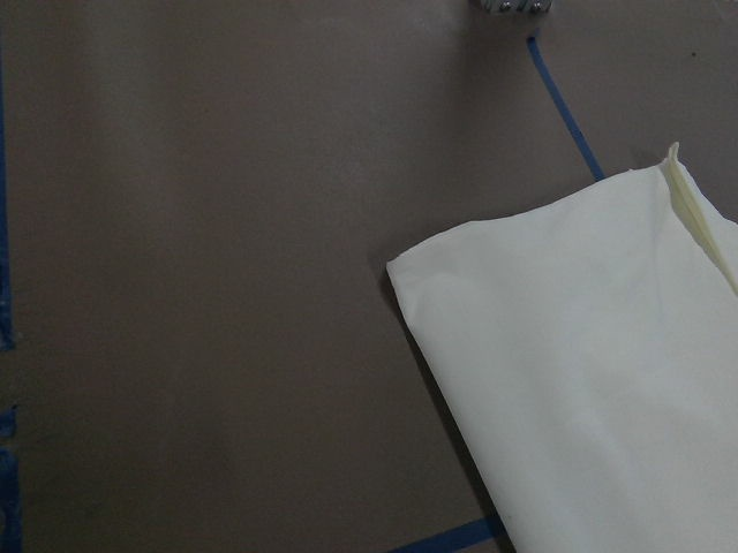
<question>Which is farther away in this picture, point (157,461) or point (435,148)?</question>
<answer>point (435,148)</answer>
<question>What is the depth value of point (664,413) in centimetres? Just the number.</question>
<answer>32.0</answer>
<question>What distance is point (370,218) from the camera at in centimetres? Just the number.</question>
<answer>34.2</answer>
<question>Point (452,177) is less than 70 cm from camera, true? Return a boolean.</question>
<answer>true</answer>
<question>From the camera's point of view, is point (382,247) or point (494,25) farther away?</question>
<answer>point (494,25)</answer>
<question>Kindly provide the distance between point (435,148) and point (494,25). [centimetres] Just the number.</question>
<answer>15.8</answer>
